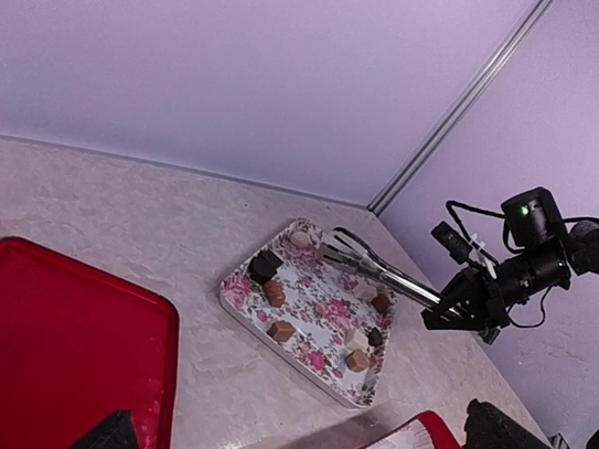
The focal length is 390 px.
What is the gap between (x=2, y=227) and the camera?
0.290 meters

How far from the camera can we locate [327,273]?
588 mm

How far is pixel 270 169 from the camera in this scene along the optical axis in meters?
0.728

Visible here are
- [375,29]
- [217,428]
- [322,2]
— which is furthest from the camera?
[375,29]

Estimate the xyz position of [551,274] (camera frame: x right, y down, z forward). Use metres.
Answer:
(0.318, 0.060, 0.420)

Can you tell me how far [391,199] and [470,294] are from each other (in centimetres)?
57.2

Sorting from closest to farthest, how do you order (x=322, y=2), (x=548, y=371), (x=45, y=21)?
(x=45, y=21), (x=322, y=2), (x=548, y=371)

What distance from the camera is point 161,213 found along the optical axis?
0.459 metres

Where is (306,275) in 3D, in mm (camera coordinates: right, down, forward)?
(9, 71, 541)

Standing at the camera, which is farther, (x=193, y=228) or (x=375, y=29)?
(x=375, y=29)

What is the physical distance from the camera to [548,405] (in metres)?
0.667

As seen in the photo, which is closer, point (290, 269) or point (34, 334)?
point (34, 334)

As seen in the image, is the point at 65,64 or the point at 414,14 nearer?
the point at 65,64

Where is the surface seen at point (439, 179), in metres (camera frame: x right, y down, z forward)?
(0.350, -0.115, 0.931)

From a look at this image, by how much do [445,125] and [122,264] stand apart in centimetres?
82.0

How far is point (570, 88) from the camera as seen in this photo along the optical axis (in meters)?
0.702

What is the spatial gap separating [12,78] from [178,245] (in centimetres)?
30.0

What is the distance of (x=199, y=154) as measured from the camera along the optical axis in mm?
616

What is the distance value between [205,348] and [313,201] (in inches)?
18.72

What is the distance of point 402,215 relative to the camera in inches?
39.20

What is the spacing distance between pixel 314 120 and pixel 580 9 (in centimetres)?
73.5

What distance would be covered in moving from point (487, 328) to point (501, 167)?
0.516 metres

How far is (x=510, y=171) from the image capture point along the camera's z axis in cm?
80.4
